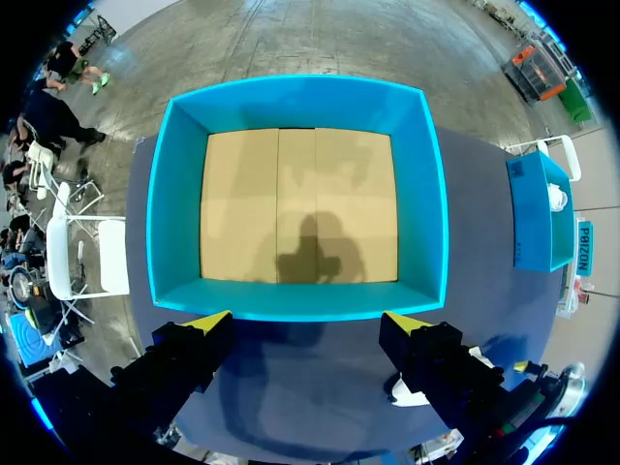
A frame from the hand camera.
What's the z-distance of the point at [317, 102] from the camera in cm? Answer: 26 cm
What's the z-distance of the point at [384, 103] from the camera in cm? Answer: 24 cm
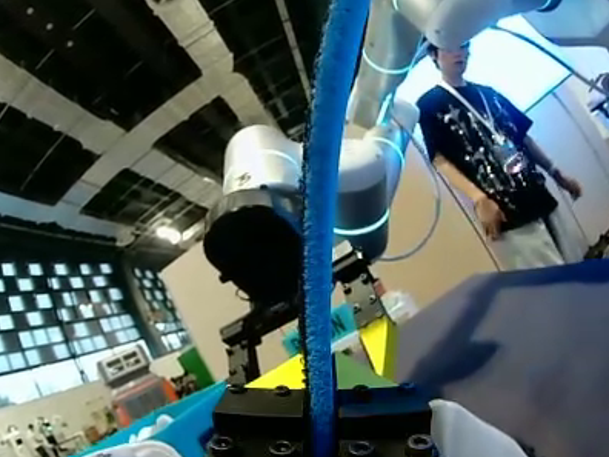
What's the z-distance of the point at [374, 331] from the camera in cm? Answer: 19 cm
What's the z-distance of the point at [434, 336] from the camera in cm? Answer: 60 cm
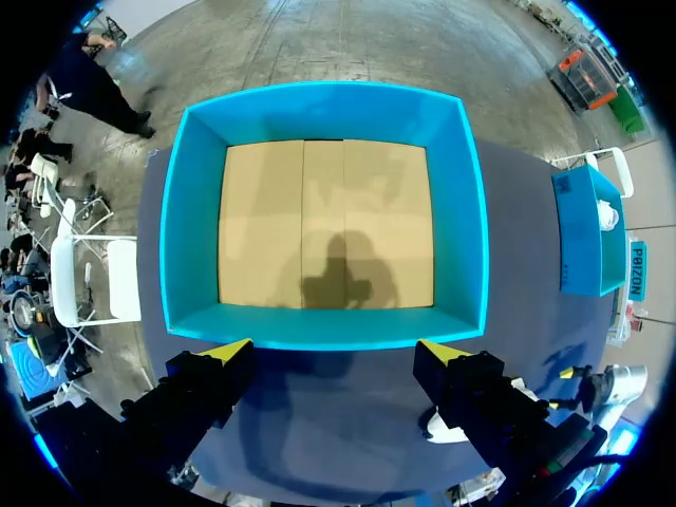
What's the z-distance of the point at [469, 296] from the camera in cm? Answer: 23 cm
What's the z-distance of the point at [285, 247] from the camera in cm? Answer: 34 cm
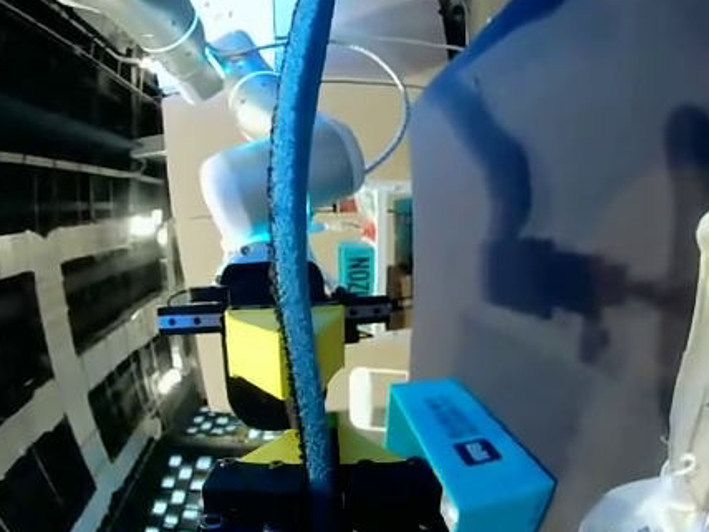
What's the z-distance of the point at [226, 302] from the camera in cm? Answer: 19 cm
What's the z-distance of the point at [125, 426] from the camera in cm? Answer: 568 cm
